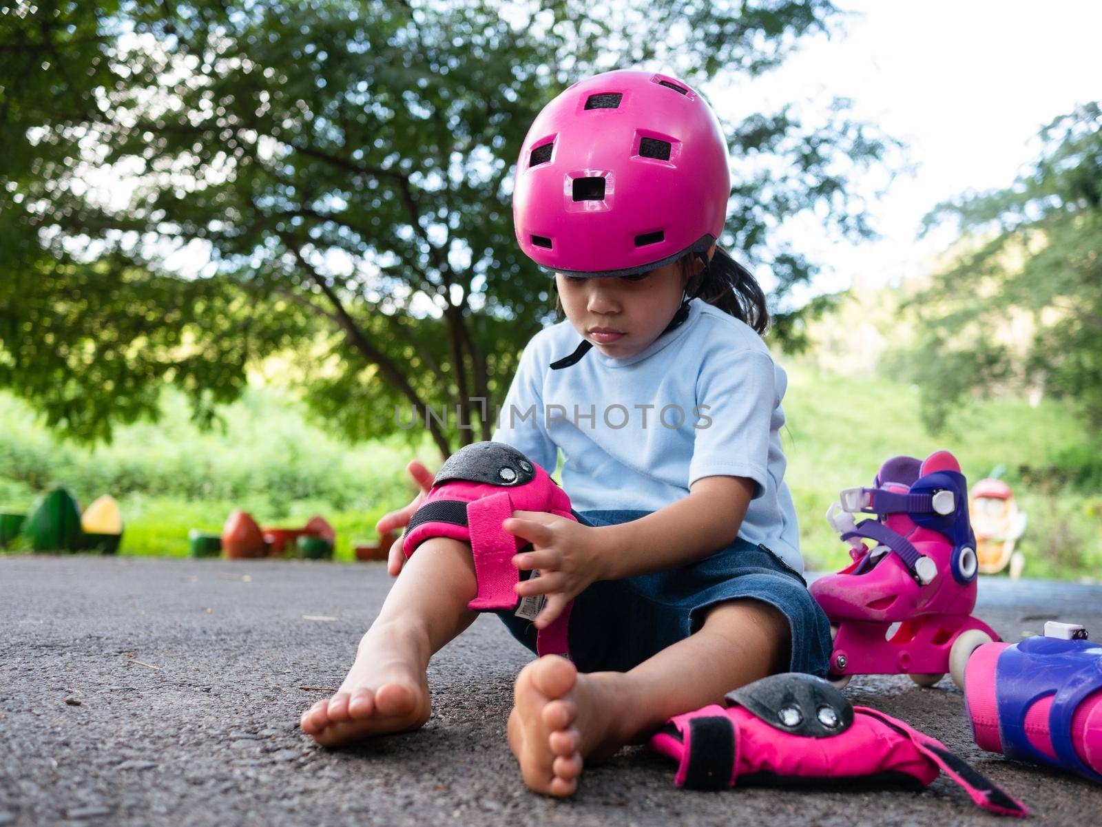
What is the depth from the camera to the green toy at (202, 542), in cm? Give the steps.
Edges: (188, 543), (221, 543)
Physical span parallel to the image plane ≈ 25.4 cm
Span in pixels = 221 - 188 = 33 px
Focal length ≈ 960 px
Depth = focal length * physical span / span in pixels = 960 * 25.4 / 33 = 738.9 cm
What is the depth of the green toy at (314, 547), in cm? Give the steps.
Edges: (295, 547), (333, 548)
Physical span parallel to the image plane ≈ 30.3 cm
Span in pixels = sqrt((333 - 295)^2 + (548 - 547)^2) = 38 px
Depth = focal length * physical span / span in pixels = 960 * 30.3 / 38 = 765.5 cm
